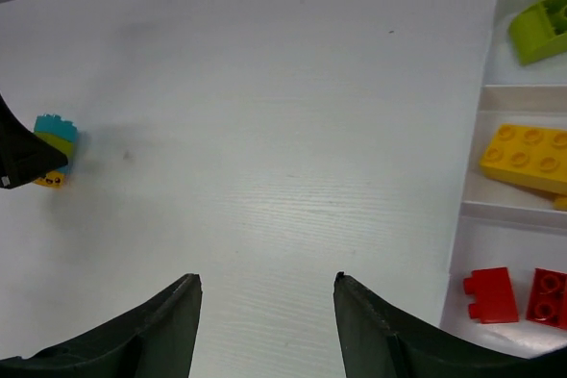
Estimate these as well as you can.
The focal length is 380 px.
In standard image coordinates, where y grows downward, which of the lime green brick seen at (x=544, y=29) or the yellow brick seen at (x=529, y=159) has the larger y value?
Answer: The yellow brick.
Would a rule saying the gripper must be to the left of the yellow brick seen at (x=529, y=159), in the camera's view, be satisfied?
Answer: Yes.
A hand reaching in from which edge of the photo is more likely to knock the lime green brick seen at (x=544, y=29), left or right?
Answer: Right.
